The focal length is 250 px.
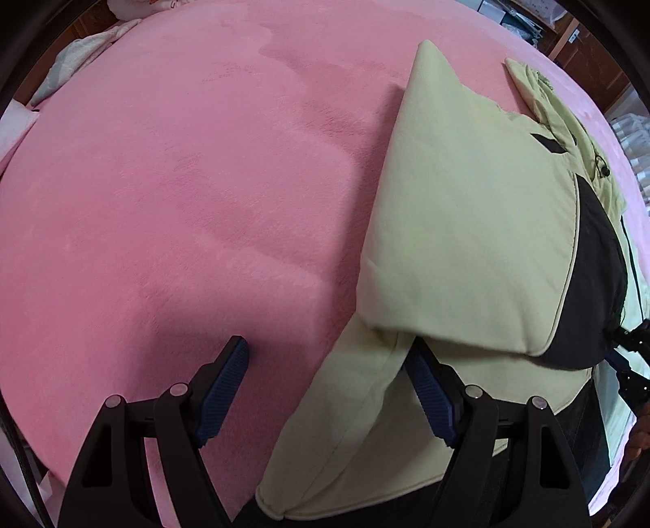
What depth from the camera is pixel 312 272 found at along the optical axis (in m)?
0.122

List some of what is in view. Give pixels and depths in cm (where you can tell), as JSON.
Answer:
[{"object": "white cloth", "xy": [77, 61]}, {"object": "pink bedspread", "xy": [183, 183], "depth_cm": 13.2}]

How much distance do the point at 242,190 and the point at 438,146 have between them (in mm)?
113

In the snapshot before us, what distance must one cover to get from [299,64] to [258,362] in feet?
0.829

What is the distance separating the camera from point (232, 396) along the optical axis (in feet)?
0.287

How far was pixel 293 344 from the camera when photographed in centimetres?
11.3

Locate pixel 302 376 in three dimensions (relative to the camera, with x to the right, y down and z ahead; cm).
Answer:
(-1.0, 4.8, 11.0)

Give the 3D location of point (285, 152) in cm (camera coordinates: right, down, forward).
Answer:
(-2.4, -7.6, 14.2)

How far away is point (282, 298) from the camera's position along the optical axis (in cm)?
11.7

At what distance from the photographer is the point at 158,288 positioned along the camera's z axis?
0.113m

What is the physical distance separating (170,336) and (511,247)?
18.7 centimetres

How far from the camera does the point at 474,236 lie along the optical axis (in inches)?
4.09

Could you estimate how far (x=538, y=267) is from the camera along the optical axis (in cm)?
11.3

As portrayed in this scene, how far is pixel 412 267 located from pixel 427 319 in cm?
2.2

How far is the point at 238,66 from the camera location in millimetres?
175
